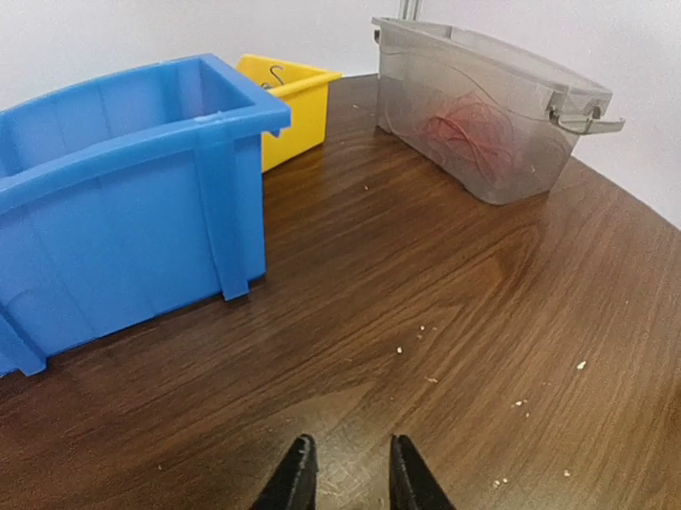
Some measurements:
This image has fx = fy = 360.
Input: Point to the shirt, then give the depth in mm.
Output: I don't see the shirt anywhere in the frame.
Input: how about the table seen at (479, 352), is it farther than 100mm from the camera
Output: Yes
